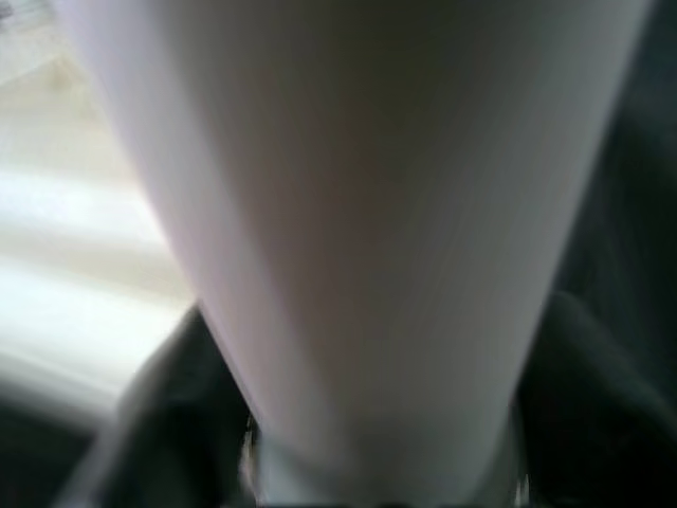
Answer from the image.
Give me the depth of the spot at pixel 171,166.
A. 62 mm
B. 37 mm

A. 62 mm

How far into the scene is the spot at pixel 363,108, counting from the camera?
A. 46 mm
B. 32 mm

A. 46 mm

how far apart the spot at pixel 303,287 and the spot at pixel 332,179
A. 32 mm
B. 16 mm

B. 16 mm

